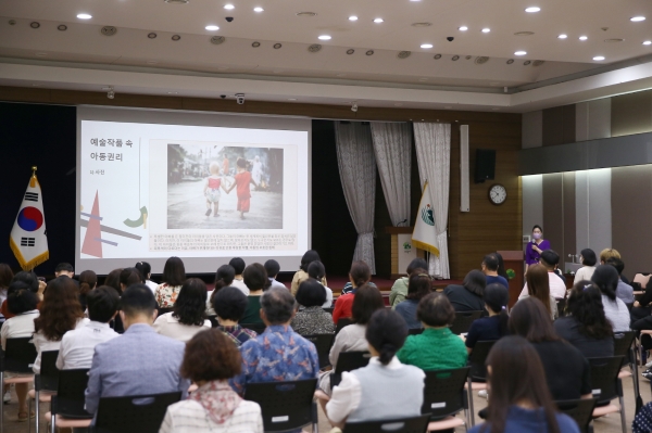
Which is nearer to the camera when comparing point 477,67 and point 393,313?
point 393,313

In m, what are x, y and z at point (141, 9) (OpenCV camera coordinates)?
(-2.12, -2.39, 8.27)

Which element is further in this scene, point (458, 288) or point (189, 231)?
point (189, 231)

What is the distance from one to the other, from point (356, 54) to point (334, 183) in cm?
509

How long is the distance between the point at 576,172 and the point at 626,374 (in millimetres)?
8641

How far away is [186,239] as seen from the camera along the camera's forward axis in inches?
471

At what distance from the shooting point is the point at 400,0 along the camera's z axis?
26.0ft

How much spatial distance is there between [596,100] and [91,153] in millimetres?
8641

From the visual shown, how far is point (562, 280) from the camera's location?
7.16 m

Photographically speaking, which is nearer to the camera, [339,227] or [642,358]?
[642,358]

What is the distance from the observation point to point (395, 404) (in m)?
2.97

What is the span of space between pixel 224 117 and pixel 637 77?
261 inches

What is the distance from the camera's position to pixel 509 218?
47.1 ft

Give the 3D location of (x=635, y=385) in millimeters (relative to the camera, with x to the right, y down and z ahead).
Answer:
(2360, 1294, 5488)

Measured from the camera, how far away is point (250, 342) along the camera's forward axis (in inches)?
137

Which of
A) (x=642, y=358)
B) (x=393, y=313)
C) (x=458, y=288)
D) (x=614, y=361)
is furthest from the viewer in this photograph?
(x=642, y=358)

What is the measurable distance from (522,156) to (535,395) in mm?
12894

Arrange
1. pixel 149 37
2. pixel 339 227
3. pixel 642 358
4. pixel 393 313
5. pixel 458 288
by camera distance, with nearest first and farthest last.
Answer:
pixel 393 313 < pixel 458 288 < pixel 642 358 < pixel 149 37 < pixel 339 227

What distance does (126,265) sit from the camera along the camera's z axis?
455 inches

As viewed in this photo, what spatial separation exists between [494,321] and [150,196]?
8192 mm

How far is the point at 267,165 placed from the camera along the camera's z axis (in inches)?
493

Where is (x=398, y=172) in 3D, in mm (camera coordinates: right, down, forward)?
(1425, -879, 14180)

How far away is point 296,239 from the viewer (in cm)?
1270
